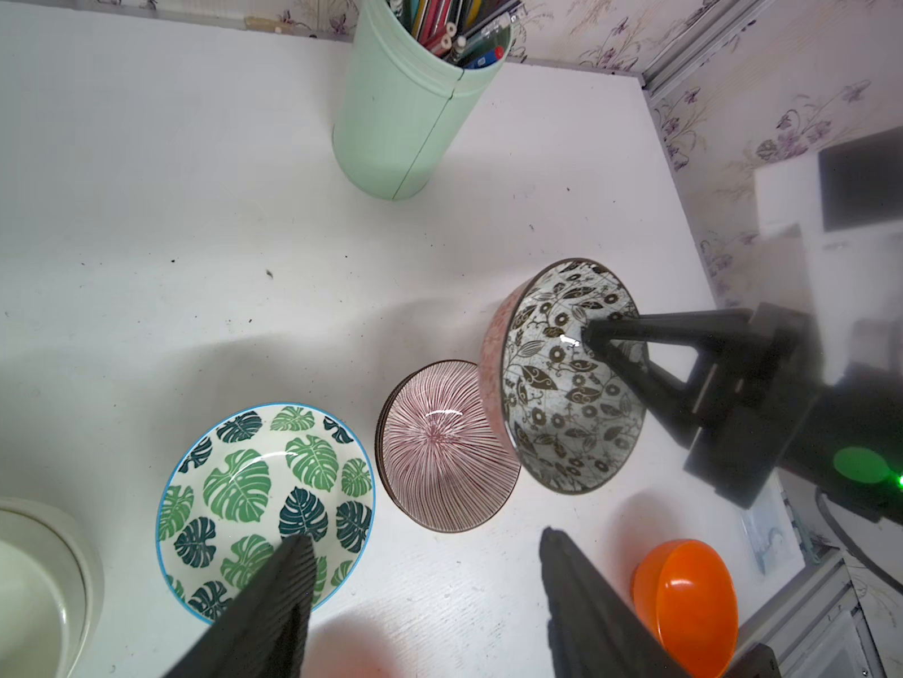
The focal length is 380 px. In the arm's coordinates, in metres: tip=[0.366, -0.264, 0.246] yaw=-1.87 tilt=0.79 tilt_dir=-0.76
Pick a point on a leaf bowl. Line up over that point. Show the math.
Leaf bowl: at (264, 504)
Spot straight below the gripper: (312, 468)
Offset right in the image ≈ -0.030 m
Offset up in the image ≈ -0.021 m
Image right, in the arm's axes = (cos(yaw), sin(yaw)) = (cos(-1.87), sin(-1.87)) = (-0.295, -0.956)
Image up, in the arm's axes = (-sin(yaw), cos(yaw)) = (0.956, -0.295)
Move = offset right × image right + offset up × image up = -0.030 × (-0.295, -0.956) + (-0.021) × (0.956, -0.295) = (-0.011, 0.035) m
Goal = tip + move = (0.366, -0.264) + (-0.011, 0.035) = (0.355, -0.229) m
Length of the move = √((-0.011)² + 0.035²) = 0.037 m
Lined up already (within 0.02 m)? 0.037 ≥ 0.02, so no
